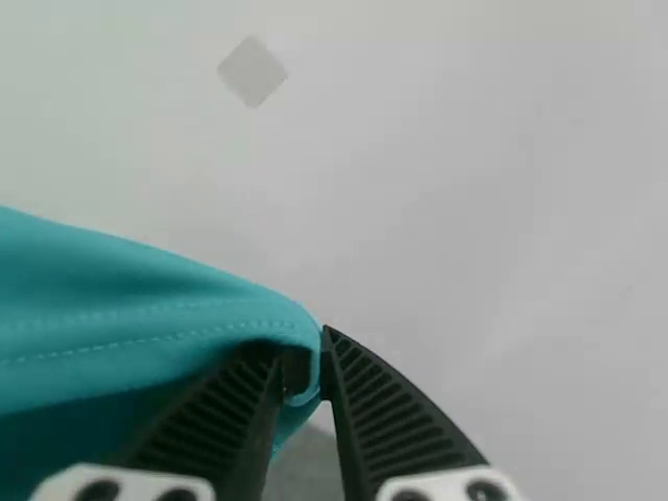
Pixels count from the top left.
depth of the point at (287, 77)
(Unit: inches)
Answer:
roughly 20.9 in
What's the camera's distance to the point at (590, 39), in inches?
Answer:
roughly 22.7 in
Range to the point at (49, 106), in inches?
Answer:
roughly 19.2 in
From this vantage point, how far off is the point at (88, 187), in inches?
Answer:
roughly 20.9 in
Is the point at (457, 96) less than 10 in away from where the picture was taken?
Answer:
no
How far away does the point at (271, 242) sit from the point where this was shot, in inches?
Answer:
roughly 23.5 in
